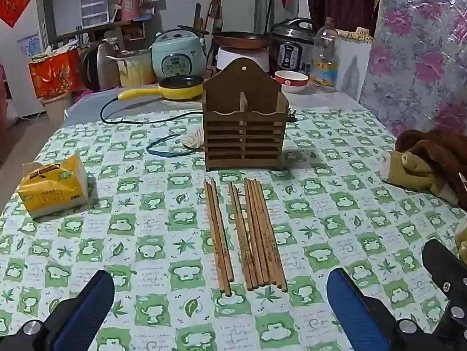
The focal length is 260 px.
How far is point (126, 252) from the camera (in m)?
0.345
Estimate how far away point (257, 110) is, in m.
0.467
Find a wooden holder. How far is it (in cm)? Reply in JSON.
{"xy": [244, 125], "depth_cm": 43.1}
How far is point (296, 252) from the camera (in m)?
0.349
